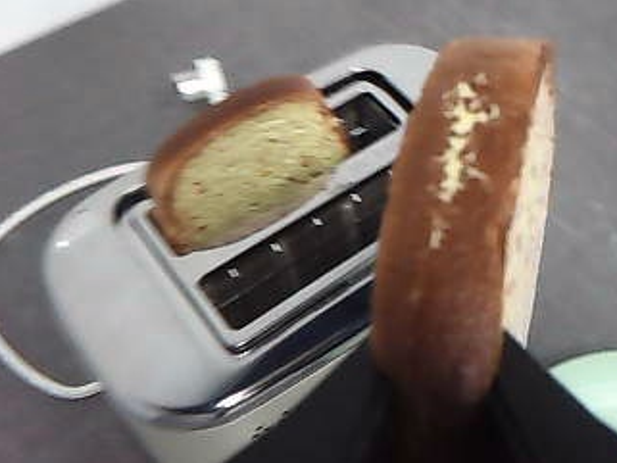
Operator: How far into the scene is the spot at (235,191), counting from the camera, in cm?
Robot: Estimated at 45.5cm.
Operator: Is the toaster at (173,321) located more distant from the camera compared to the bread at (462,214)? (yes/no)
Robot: yes
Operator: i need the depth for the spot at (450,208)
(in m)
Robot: It's roughly 0.098m from the lens.
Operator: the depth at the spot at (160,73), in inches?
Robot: 30.8in or so.
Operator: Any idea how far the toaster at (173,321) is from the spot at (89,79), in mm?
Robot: Estimated: 421mm.
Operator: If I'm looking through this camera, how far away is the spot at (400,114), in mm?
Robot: Depth: 475mm.
